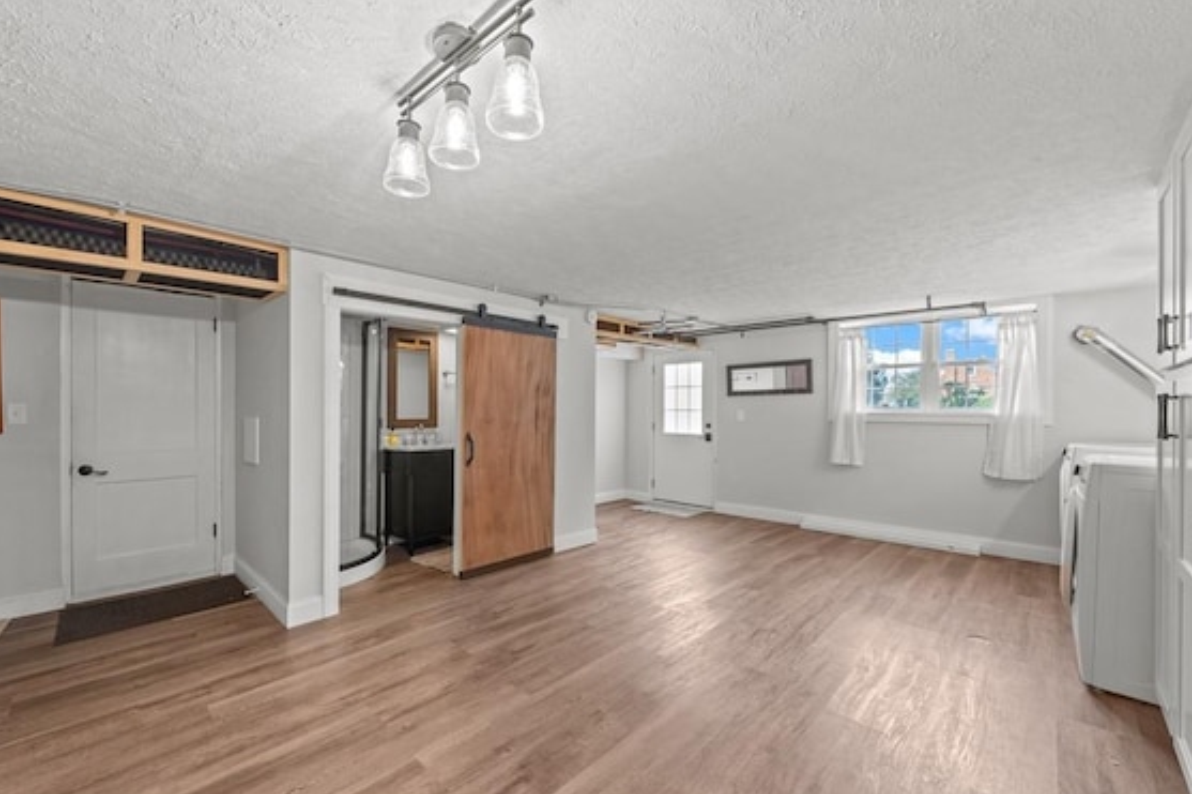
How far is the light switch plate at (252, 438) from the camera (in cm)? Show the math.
Endpoints: (252, 416), (251, 465)
True span: about 34.7 cm
Span in pixels = sqrt((252 - 251)^2 + (465 - 416)^2) = 49 px
Focal length: about 540 px
Distance = focal length * true span / span in pixels = 540 * 34.7 / 49 = 382.4 cm
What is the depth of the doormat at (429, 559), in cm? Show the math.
Endpoints: (410, 559), (453, 559)
True span: about 37.0 cm
Span in pixels = 453 - 410 = 43 px
Distance = focal length * true span / span in pixels = 540 * 37.0 / 43 = 464.7 cm
